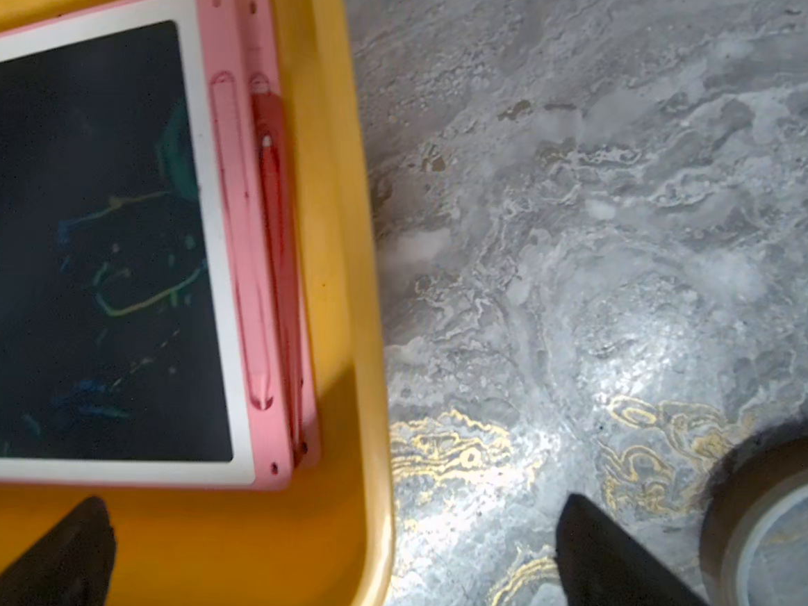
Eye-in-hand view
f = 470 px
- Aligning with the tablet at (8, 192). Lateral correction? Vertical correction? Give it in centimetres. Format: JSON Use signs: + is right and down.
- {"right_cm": -14.4, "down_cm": -2.3}
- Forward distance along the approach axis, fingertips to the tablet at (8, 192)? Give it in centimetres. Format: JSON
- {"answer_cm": 12.8}
